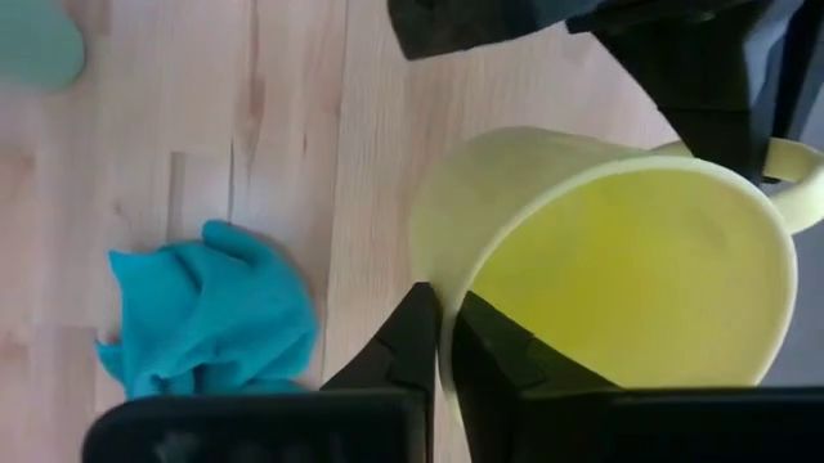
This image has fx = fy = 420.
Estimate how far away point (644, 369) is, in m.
0.12
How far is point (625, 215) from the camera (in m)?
0.13
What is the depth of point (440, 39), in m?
0.08
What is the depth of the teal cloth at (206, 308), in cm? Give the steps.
Physical size: about 13.5 cm
Opposite edges: (122, 312), (310, 304)
Size in the image = sqrt((310 - 122)^2 + (312 - 304)^2) = 188 px
Distance = focal length * physical size / size in the image = 420 * 13.5 / 188 = 30.2 cm
